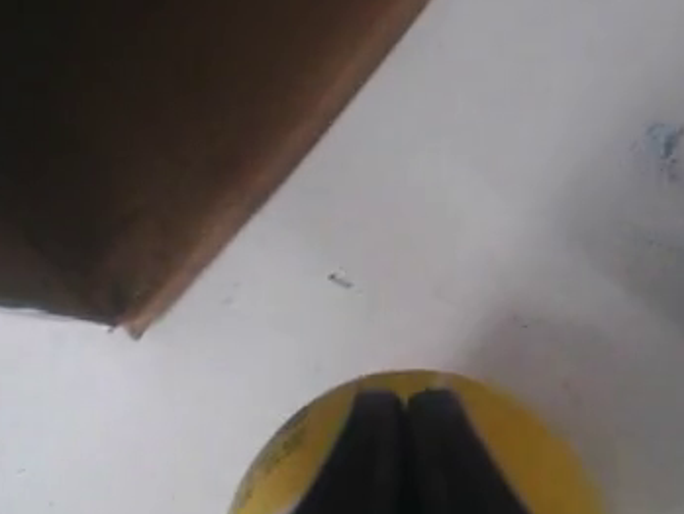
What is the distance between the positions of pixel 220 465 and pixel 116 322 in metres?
0.038

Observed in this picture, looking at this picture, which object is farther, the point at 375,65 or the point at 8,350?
the point at 8,350

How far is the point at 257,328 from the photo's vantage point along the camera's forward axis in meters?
0.209

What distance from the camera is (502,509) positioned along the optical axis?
0.289 feet

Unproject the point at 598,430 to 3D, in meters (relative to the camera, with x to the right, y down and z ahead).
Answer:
(0.046, 0.031, 0.173)

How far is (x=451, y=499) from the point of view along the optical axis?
9.0cm

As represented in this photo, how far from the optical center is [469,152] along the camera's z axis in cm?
19.8

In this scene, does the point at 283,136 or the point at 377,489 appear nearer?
the point at 377,489

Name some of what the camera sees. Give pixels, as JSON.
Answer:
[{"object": "yellow tennis ball", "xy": [530, 469]}]

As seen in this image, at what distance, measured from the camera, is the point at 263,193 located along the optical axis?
0.707 feet

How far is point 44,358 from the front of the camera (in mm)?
232

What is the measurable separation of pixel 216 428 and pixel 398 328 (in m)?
0.045

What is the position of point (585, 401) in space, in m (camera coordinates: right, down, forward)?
(0.044, 0.026, 0.176)

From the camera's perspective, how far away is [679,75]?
0.182 m

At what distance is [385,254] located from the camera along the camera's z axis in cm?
20.1

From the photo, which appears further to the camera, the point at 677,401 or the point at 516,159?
the point at 516,159

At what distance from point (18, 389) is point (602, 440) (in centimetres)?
13.6

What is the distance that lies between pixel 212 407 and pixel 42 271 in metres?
0.046
